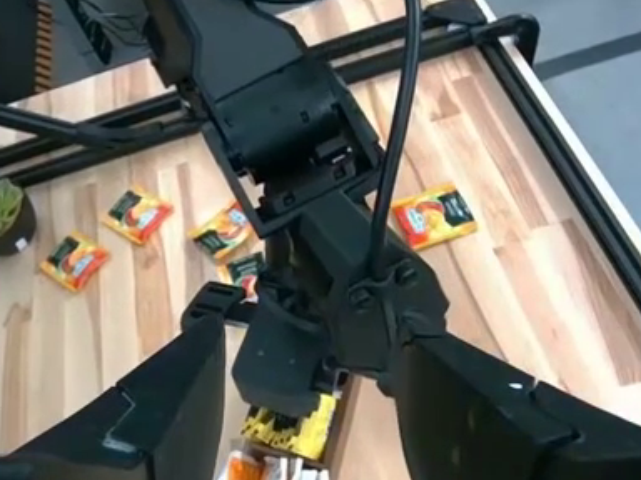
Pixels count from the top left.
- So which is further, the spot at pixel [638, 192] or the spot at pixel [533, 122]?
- The spot at pixel [638, 192]
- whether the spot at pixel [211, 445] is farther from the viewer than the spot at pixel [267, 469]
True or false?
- False
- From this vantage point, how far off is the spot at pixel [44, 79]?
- 212.1 centimetres
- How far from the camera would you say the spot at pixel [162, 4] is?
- 30.6 centimetres
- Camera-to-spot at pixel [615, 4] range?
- 195.2 centimetres
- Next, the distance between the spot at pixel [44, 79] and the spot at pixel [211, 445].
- 241.6 centimetres
